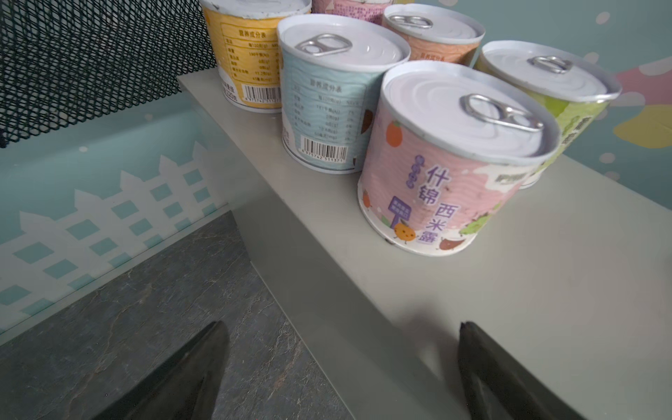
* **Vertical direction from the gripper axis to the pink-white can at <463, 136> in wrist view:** up
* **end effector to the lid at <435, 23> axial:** 156 mm
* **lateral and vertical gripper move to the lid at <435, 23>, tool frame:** right by 75 mm, then up by 122 mm
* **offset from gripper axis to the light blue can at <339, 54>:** right by 1 mm, then up by 97 mm
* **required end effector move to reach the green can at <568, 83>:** right by 129 mm, then up by 84 mm, then forward by 81 mm
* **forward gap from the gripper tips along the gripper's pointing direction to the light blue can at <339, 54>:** 78 mm
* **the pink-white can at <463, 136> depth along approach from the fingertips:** 25 mm
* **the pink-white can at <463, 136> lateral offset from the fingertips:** right by 46 mm
